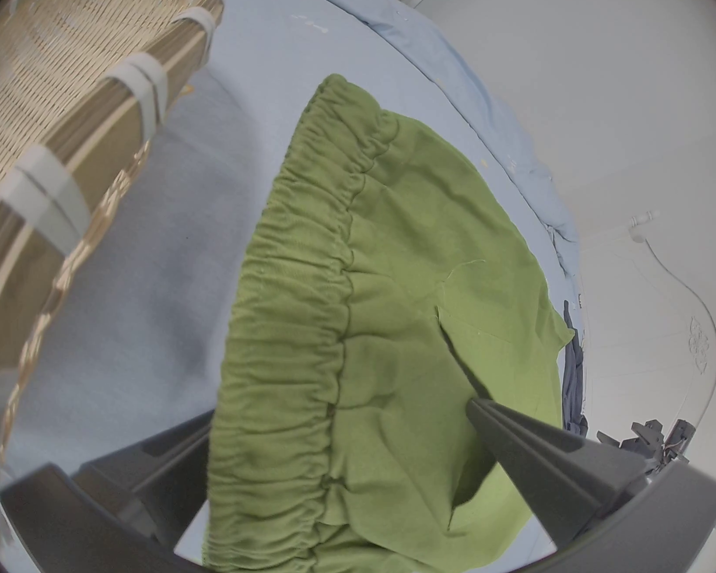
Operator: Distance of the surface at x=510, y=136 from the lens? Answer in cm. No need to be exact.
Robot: 41 cm
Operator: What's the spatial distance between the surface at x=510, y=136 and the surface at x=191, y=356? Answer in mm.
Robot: 655 mm
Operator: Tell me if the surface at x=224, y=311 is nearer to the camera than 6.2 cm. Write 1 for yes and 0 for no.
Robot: 0
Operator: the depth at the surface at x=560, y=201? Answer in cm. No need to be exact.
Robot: 56 cm
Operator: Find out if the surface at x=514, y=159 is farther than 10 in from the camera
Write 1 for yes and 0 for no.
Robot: 1
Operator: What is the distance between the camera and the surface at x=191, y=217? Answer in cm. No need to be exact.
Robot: 8 cm
